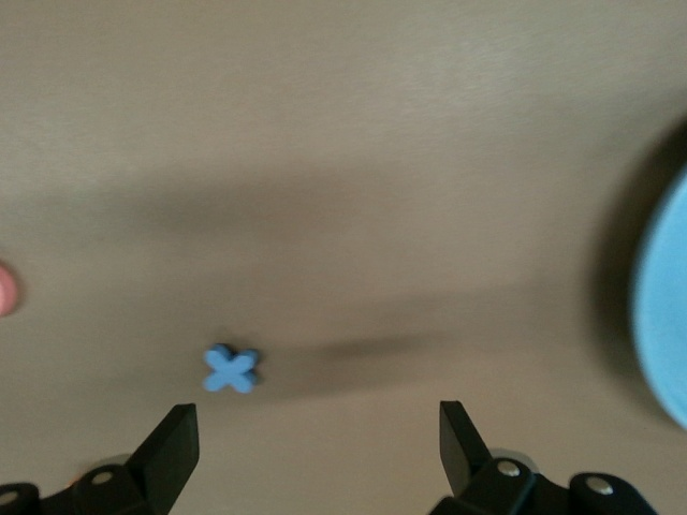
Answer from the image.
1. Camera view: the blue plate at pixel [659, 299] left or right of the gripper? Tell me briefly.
Right, I think.
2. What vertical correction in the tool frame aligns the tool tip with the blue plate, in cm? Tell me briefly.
Should be 3.6 cm up.
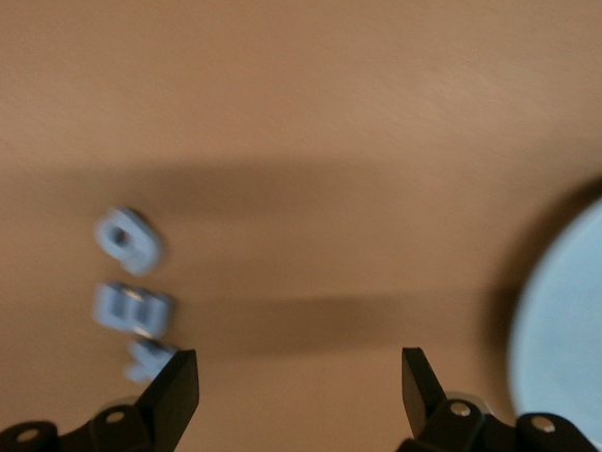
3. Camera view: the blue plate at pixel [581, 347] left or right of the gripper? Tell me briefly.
Right, I think.
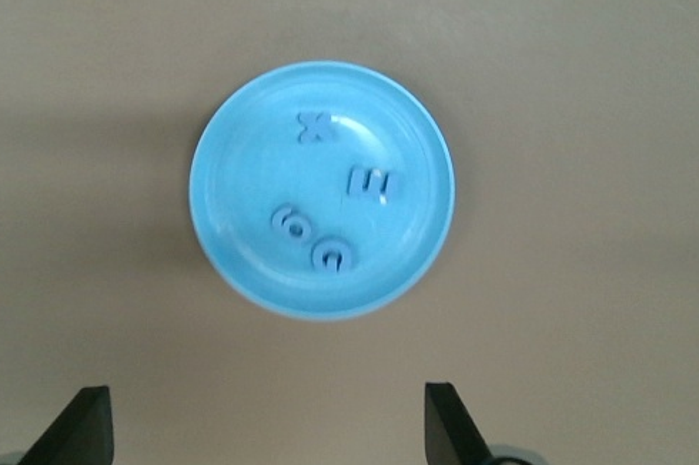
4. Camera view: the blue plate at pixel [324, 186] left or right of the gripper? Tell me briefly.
Right, I think.
